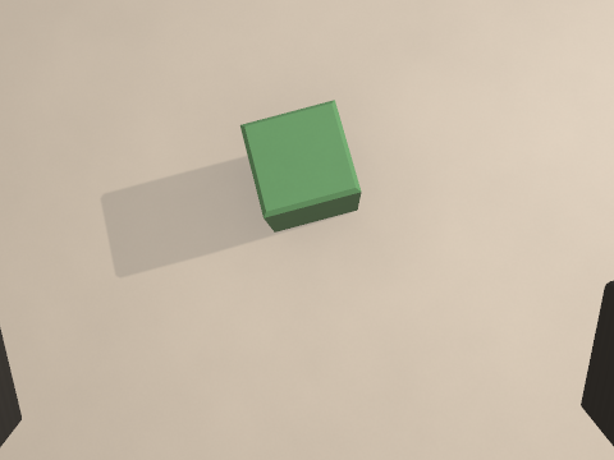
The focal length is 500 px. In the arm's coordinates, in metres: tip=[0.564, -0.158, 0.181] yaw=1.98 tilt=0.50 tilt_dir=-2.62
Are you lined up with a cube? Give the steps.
Cube: at (302, 166)
Where the gripper would land: (320, 331)
Gap right in the image ≈ -0.004 m
Gap up in the image ≈ 0.052 m
Image right, in the arm's axes = (cos(yaw), sin(yaw)) = (cos(1.98), sin(1.98)) = (-0.398, 0.917)
Image up, in the arm's axes = (-sin(yaw), cos(yaw)) = (-0.917, -0.398)
Move = gap right * image right + gap up * image up = -0.004 * (-0.398, 0.917) + 0.052 * (-0.917, -0.398) = (-0.046, -0.024) m
Goal = tip + move = (0.564, -0.158) + (-0.046, -0.024) = (0.518, -0.182) m
Distance to move = sqrt((-0.046)^2 + (-0.024)^2) = 0.052 m
Lined up (within 0.02 m)? 0.052 >= 0.02, so no
